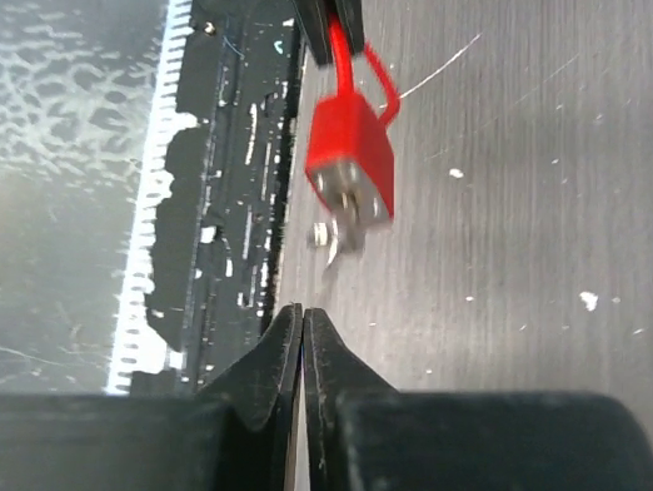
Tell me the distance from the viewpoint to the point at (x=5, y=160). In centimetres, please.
47.1

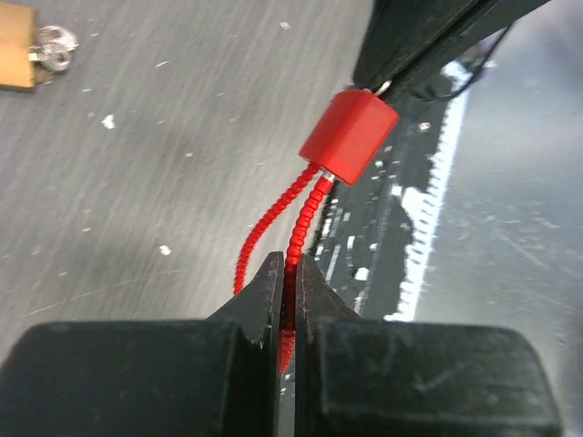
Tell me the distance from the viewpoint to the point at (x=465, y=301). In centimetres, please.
39.8

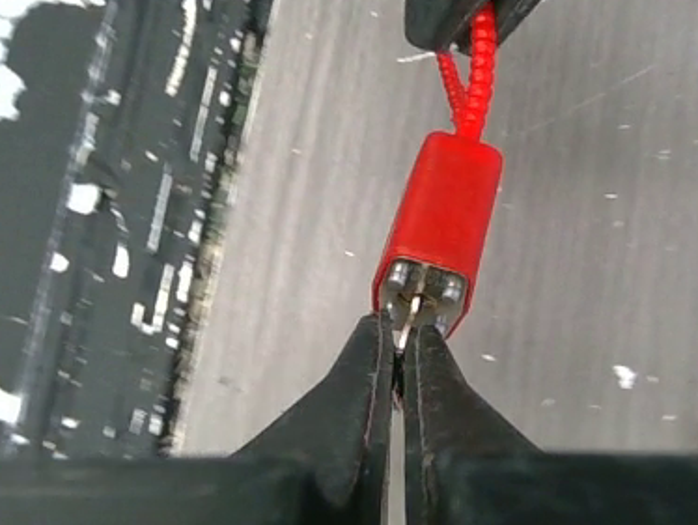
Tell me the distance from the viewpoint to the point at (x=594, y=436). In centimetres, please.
32.1

